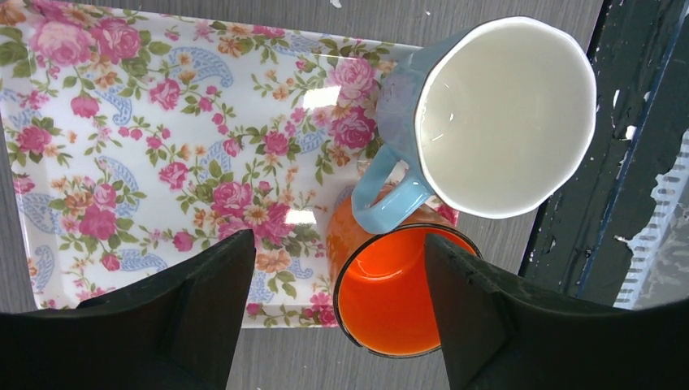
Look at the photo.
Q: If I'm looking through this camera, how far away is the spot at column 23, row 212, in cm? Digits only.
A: 22.0
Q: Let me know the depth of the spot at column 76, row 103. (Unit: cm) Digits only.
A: 21.8
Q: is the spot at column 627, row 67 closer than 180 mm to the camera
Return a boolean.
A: False
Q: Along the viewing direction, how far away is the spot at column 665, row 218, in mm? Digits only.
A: 312
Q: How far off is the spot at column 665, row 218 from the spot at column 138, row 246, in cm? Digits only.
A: 44.2
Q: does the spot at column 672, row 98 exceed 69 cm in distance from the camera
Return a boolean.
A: False
